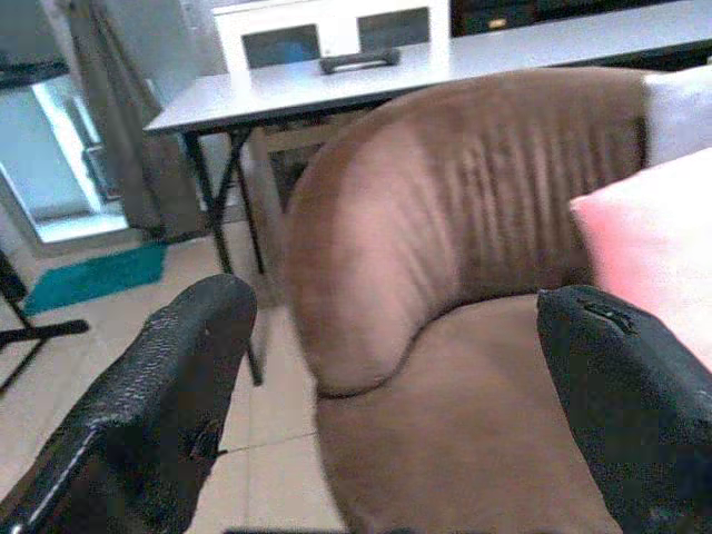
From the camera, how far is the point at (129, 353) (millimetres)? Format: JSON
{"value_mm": 66}
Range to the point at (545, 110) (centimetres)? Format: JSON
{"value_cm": 75.4}
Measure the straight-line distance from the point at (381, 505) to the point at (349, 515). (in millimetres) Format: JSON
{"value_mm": 52}
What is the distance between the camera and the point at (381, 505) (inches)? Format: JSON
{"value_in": 20.8}
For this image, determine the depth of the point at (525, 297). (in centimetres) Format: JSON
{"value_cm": 79.7}
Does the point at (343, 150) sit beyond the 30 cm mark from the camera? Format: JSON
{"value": true}
